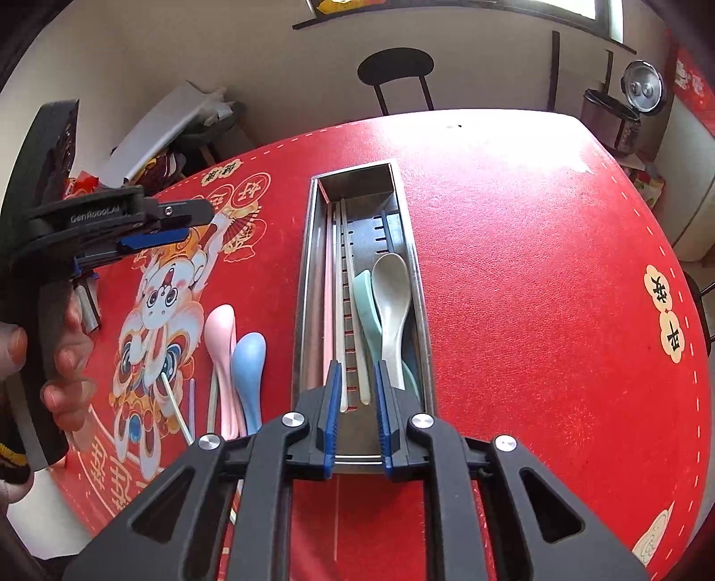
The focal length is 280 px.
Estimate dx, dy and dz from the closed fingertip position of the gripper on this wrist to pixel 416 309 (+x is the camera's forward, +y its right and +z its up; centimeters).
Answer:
(5.8, 4.1, 2.8)

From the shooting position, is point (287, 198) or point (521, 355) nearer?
point (521, 355)

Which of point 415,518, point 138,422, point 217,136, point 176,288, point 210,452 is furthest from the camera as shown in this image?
point 217,136

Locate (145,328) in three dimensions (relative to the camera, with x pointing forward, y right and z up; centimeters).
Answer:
(31.4, -30.8, -4.6)

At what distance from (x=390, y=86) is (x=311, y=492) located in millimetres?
1246

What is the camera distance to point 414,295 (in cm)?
19.3

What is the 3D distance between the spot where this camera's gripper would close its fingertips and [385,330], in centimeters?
7.7

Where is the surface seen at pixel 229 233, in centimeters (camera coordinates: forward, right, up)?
(35.0, -17.7, 9.0)

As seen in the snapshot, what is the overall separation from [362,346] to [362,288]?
48 mm

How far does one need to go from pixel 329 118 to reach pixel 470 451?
1262 millimetres

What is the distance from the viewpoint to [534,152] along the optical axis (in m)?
0.29

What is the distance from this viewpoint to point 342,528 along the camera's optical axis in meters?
0.16

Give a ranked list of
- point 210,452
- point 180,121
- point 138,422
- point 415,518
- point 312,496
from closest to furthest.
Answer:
point 210,452 → point 415,518 → point 312,496 → point 138,422 → point 180,121

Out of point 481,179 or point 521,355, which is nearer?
point 521,355

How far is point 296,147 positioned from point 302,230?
0.708ft

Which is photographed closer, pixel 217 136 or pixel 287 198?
pixel 287 198

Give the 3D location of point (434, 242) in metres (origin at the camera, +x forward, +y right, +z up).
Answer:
(0.258, 0.077, 0.054)

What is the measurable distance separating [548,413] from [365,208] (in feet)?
0.90

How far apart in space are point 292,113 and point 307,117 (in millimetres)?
71

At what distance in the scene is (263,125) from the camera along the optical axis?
101.9 cm

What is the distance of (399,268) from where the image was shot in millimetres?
224

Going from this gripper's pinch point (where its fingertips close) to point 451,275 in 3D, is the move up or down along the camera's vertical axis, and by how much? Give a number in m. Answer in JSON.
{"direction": "up", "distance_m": 0.056}

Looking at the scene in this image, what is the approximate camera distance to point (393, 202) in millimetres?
296

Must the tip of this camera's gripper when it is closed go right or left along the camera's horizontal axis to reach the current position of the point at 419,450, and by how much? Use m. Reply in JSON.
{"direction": "right", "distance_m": 0.018}

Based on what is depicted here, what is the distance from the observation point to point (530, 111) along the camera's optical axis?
337mm

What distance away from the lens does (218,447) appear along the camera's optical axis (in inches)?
2.51

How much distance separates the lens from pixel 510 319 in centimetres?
20.4
